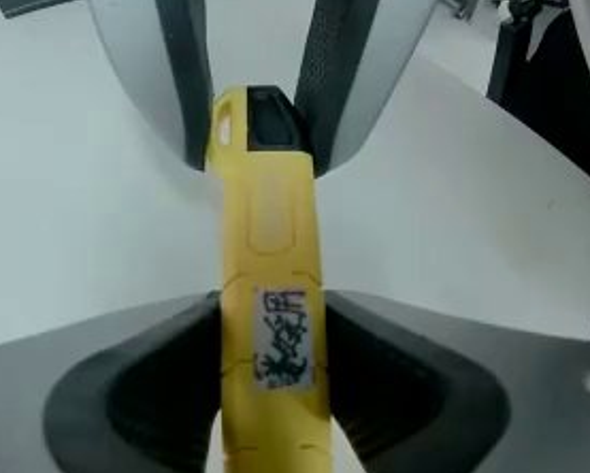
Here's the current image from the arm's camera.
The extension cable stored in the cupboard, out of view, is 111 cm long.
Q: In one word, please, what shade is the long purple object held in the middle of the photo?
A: Yellow
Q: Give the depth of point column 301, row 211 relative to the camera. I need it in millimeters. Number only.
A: 90
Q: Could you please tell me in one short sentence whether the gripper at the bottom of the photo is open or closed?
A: The gripper is closed around an object.
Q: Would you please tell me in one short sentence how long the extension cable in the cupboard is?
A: The extension cable is 111 cm long.
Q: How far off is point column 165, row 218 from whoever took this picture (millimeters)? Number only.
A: 153
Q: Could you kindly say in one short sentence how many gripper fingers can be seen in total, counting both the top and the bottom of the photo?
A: There are four gripper fingers in view.
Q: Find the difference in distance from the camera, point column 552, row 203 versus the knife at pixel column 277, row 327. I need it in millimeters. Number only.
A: 73
